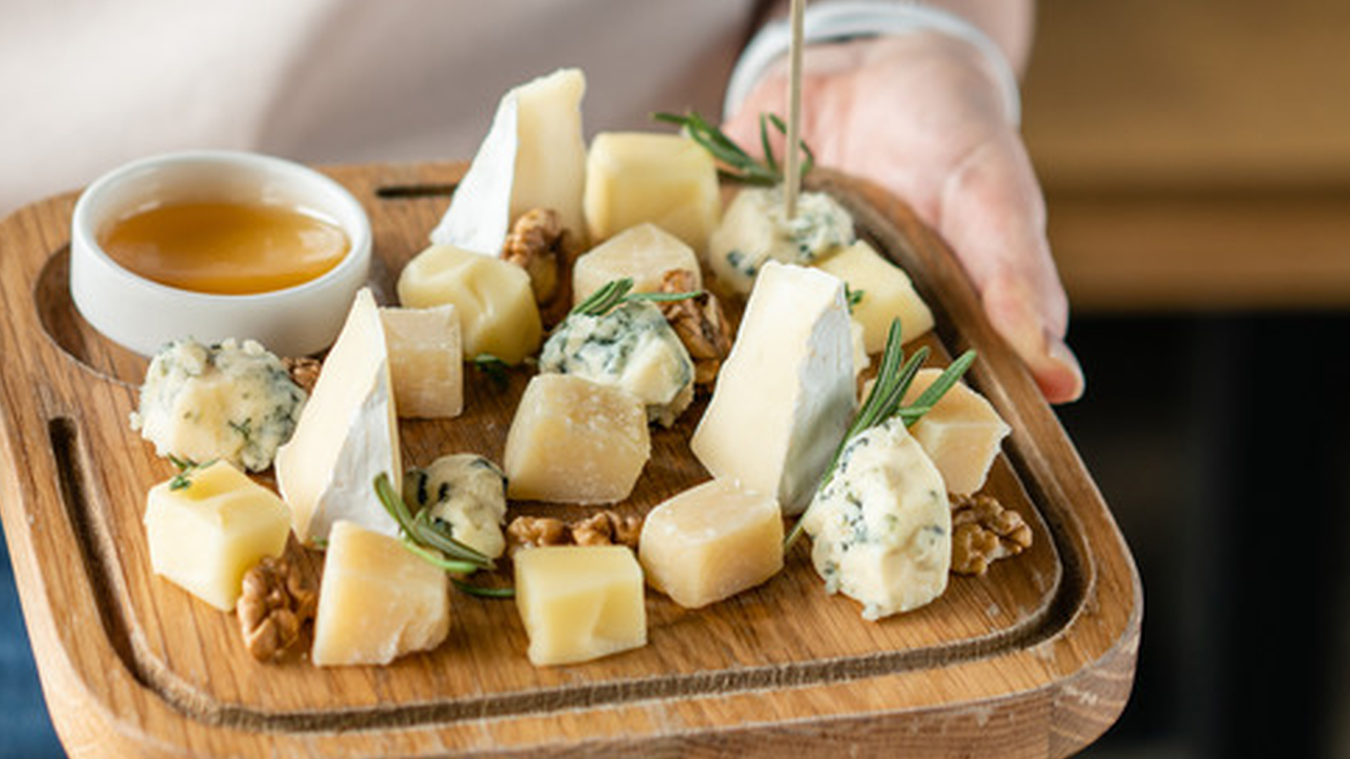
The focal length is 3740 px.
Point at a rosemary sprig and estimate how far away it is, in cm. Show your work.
Position in the image: (737, 154)
Edges: (654, 118), (813, 168)
Apparent size = √((813 − 654)² + (168 − 118)²) = 167 px
True size ≈ 4.0 cm
Depth = focal length × true size / apparent size = 3740 × 4.0 / 167 = 89.6 cm
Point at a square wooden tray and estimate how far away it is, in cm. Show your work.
Position in the image: (483, 693)
Edges: (15, 576), (1128, 676)
Apparent size = √((1128 − 15)² + (676 − 576)²) = 1117 px
True size ≈ 22.0 cm
Depth = focal length × true size / apparent size = 3740 × 22.0 / 1117 = 73.7 cm
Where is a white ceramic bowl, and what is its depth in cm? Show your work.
Position in the image: (196, 308)
Edges: (71, 255), (369, 258)
Apparent size = √((369 − 71)² + (258 − 255)²) = 298 px
True size ≈ 6.7 cm
Depth = focal length × true size / apparent size = 3740 × 6.7 / 298 = 84.1 cm
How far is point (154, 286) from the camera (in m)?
0.831
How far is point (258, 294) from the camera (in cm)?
83.7
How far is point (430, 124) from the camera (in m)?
0.968
